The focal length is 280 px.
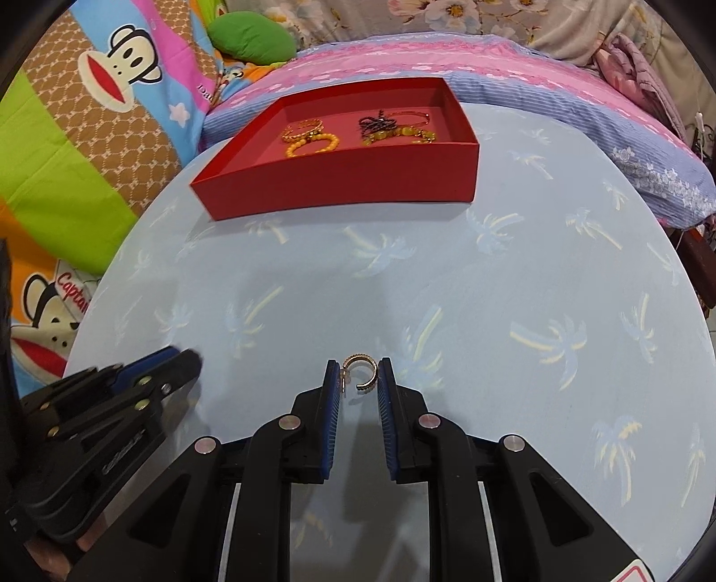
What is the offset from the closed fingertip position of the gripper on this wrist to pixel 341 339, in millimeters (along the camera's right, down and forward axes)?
(-11, -16, 20)

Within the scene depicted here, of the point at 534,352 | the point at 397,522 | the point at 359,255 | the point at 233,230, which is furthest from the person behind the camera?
the point at 233,230

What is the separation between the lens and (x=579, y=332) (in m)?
0.121

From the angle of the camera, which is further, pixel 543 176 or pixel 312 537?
pixel 543 176

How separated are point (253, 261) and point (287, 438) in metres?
0.155

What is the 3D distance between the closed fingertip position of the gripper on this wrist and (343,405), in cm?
1.7

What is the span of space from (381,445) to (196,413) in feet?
0.370

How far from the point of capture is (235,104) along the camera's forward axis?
428mm

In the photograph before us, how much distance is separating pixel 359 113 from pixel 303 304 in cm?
31.3

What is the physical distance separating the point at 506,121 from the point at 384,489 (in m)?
0.397

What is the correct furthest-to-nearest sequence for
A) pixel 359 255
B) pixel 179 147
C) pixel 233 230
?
pixel 179 147
pixel 233 230
pixel 359 255

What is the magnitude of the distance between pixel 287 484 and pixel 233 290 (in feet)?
0.513

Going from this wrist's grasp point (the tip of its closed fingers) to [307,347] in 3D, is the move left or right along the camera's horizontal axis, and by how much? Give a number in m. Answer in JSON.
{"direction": "left", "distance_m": 0.030}

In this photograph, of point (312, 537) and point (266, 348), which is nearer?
point (312, 537)

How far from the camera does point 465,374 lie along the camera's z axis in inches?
4.98

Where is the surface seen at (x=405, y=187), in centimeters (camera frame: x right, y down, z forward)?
(3.3, -8.2, 18.7)

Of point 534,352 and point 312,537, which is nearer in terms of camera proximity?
point 312,537

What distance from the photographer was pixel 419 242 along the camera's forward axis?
175mm

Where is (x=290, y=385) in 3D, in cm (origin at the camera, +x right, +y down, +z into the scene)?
(-3.7, 4.5, 14.1)

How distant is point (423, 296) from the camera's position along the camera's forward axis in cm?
15.4

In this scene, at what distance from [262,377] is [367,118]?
0.986 feet

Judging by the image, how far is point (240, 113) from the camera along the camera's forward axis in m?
0.403

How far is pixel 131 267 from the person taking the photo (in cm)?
24.1

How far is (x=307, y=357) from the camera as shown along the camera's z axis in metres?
0.148

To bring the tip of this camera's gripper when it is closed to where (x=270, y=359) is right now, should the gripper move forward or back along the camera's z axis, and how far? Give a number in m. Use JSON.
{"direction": "forward", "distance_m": 0.022}

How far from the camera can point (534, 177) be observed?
0.196m

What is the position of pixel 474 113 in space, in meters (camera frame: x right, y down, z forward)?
(0.154, -0.252, 0.286)
